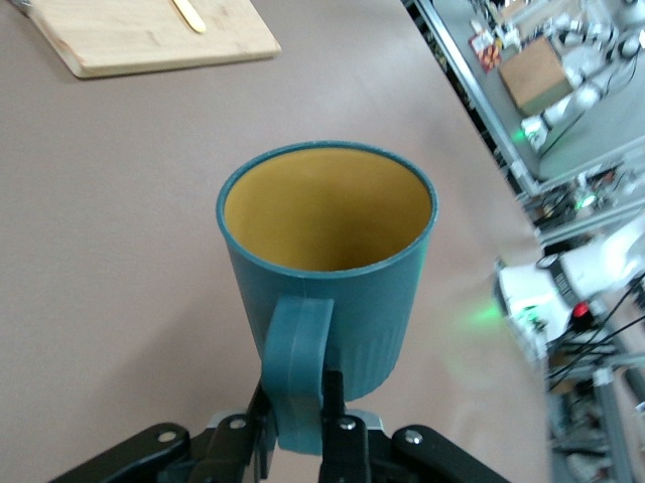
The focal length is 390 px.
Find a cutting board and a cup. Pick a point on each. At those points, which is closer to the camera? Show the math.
Cutting board: at (104, 37), depth: about 36.3 cm
Cup: at (326, 221), depth: about 18.7 cm
Comparison: 18.7 < 36.3
Closer: cup
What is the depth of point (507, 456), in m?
0.640
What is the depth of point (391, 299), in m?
0.133
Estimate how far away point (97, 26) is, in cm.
36.2
